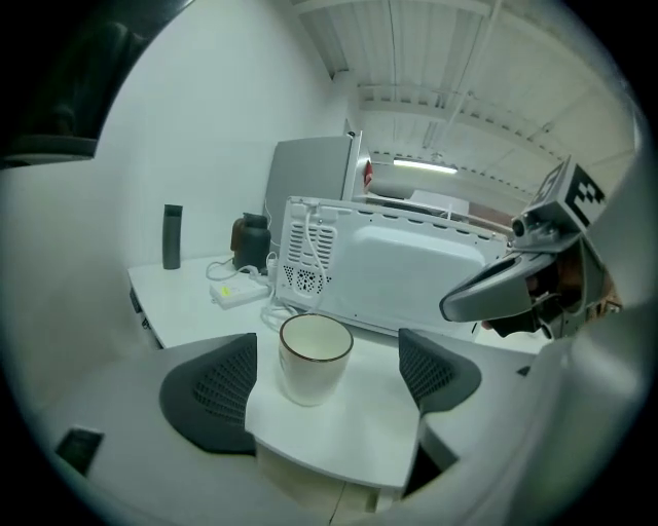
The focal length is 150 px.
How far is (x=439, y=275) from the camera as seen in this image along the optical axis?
0.739ft

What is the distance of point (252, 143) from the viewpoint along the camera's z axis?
67.4cm

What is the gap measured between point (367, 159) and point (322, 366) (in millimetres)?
1087

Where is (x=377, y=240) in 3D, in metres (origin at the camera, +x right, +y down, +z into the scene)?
(0.081, -0.036, 0.251)

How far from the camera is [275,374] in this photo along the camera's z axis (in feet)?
0.586

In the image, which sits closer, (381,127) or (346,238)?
(346,238)

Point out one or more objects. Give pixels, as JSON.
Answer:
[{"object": "cup", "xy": [315, 353]}]

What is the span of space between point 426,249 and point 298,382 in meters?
0.255

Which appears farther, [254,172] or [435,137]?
[435,137]

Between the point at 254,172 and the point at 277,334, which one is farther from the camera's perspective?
the point at 254,172

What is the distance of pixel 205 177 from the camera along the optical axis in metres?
0.519

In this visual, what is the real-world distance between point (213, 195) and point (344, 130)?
1.395 meters

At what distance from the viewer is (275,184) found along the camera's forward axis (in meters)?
0.855

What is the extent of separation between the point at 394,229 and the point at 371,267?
3.15 inches

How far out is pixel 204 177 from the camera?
515 millimetres

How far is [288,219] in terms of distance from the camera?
0.320 m

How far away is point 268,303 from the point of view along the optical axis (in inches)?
14.18

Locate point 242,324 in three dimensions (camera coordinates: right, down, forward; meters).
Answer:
(-0.169, 0.121, 0.266)
